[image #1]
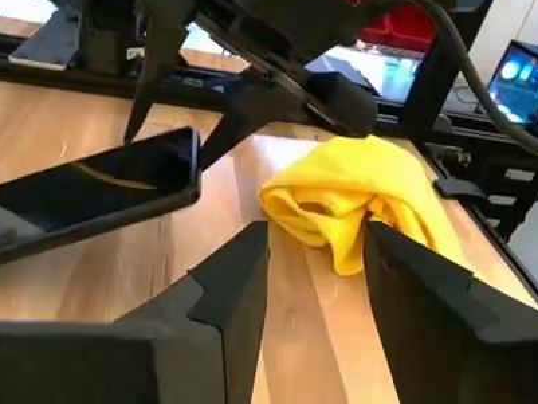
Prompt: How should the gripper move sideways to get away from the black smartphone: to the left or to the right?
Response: right

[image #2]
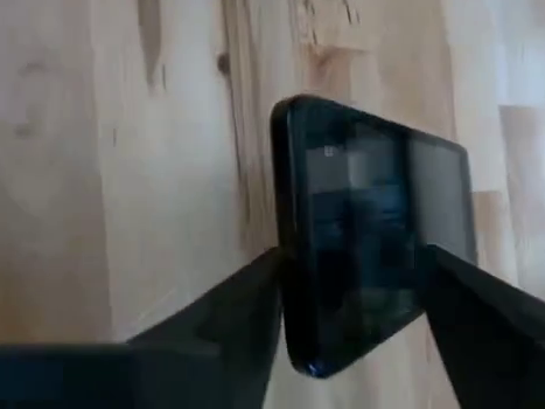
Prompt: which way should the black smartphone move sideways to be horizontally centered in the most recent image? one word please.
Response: left

